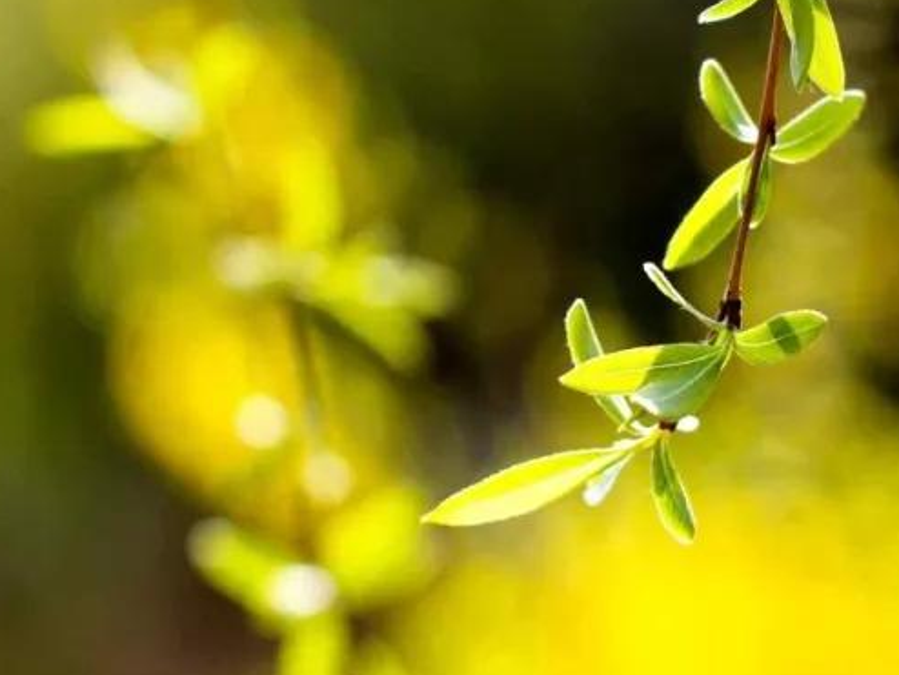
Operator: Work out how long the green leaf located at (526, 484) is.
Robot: close to 21 mm
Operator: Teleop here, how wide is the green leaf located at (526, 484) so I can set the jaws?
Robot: Close to 4 mm.
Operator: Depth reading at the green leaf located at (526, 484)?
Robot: The green leaf located at (526, 484) sits about 223 mm away.
